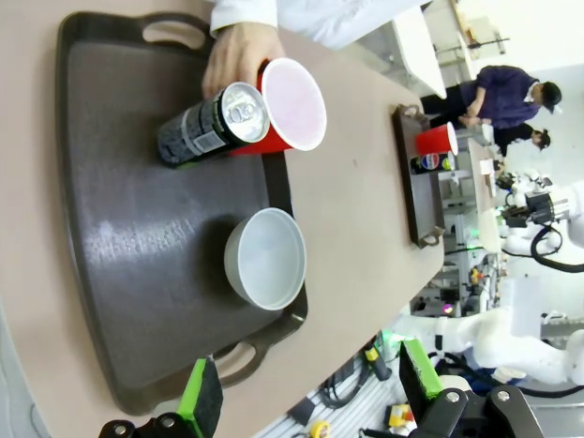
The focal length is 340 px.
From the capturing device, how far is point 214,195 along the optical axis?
15.69 inches

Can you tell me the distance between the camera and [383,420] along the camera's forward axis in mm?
1096

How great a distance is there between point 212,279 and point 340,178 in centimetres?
33.9

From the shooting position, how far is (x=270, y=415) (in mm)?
423

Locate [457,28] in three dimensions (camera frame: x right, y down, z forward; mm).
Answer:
(1880, -2161, 3109)

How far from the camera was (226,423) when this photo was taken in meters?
0.370

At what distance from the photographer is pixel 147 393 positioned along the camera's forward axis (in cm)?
29.7

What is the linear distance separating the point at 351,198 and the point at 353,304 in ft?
0.666

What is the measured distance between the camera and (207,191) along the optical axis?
0.391 m

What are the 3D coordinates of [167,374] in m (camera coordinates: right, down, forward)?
(-0.136, 0.169, 0.327)

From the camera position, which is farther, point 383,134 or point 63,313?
point 383,134

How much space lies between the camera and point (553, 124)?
2.976 metres

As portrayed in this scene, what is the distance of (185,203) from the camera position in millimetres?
365

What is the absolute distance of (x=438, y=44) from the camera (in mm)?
3335

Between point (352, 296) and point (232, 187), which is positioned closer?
point (232, 187)

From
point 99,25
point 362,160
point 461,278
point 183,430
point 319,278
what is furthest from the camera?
point 461,278

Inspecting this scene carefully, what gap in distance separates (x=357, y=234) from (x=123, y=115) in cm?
48.2

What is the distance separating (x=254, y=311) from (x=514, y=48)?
13.588 feet

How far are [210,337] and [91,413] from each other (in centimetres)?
16.7

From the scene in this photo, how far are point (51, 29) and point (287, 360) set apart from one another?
0.511 metres

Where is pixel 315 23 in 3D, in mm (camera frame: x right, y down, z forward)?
(46, -369, 570)

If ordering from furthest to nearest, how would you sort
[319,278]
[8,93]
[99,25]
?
[319,278] > [99,25] > [8,93]

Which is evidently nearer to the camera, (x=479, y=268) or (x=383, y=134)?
(x=383, y=134)
